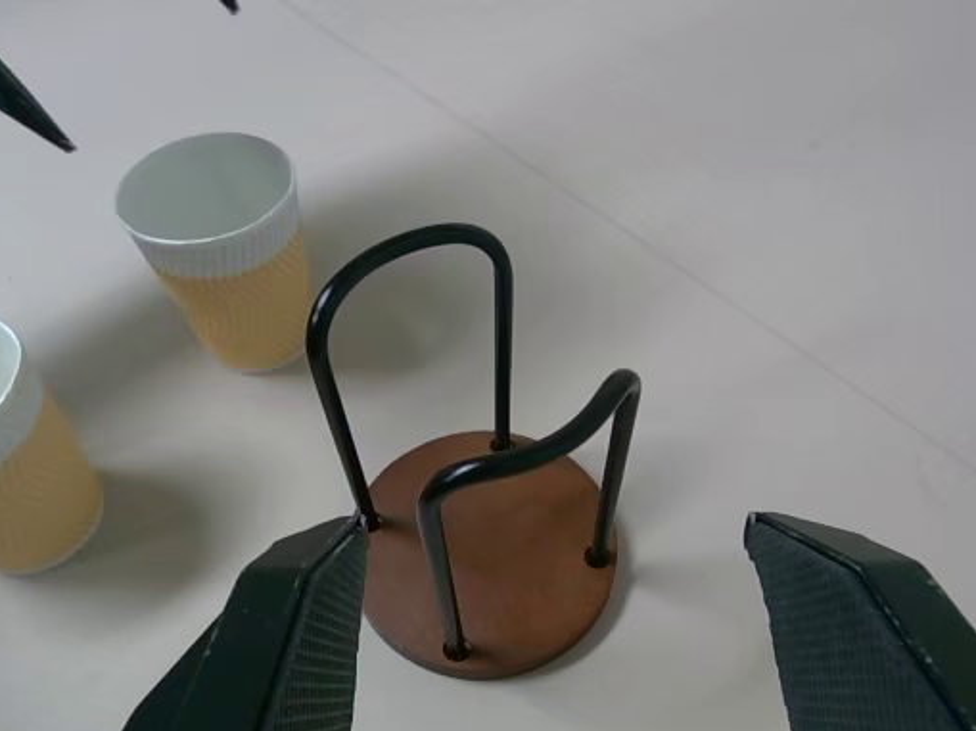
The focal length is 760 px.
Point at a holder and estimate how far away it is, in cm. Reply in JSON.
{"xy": [489, 584], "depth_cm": 28.9}
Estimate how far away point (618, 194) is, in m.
0.425
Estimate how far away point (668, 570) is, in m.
0.296
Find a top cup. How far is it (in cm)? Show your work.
Location: (208, 206)
Edge pixels: (169, 291), (299, 205)
Apparent size = sqrt((299 - 169)**2 + (291 - 205)**2) = 156 px
Actual size ~ 6.4 cm
Depth = focal length * actual size / apparent size = 760 * 6.4 / 156 = 31.2 cm
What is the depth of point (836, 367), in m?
0.353
